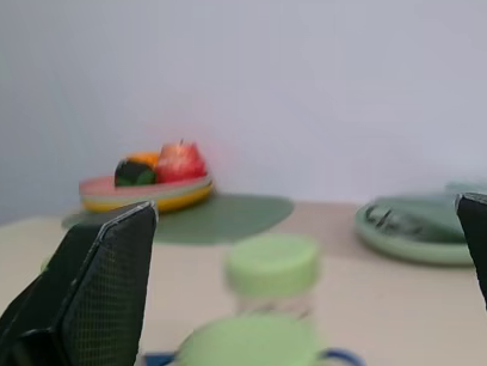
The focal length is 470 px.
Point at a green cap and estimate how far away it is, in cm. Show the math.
Location: (267, 264)
Endpoints: (226, 265), (319, 265)
Span in the image = 319 - 226 = 93 px
Actual span: about 3.3 cm
Depth = focal length * actual span / span in the image = 470 * 3.3 / 93 = 16.7 cm
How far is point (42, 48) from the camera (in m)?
0.865
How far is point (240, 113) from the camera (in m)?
0.716
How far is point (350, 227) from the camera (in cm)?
55.7
